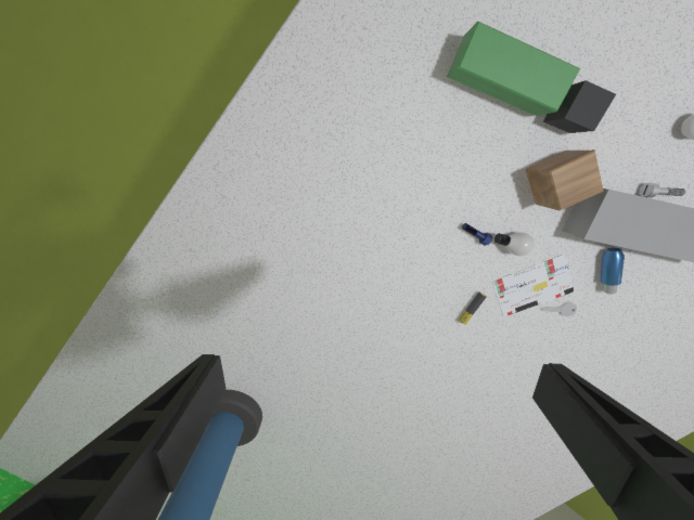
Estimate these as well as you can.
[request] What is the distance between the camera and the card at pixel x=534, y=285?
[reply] 351mm
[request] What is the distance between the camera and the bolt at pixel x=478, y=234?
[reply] 321mm
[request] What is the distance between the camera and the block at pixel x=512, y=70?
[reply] 249mm
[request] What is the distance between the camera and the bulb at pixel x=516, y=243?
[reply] 312mm
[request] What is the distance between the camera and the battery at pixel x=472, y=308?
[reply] 353mm
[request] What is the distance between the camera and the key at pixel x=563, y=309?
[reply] 359mm
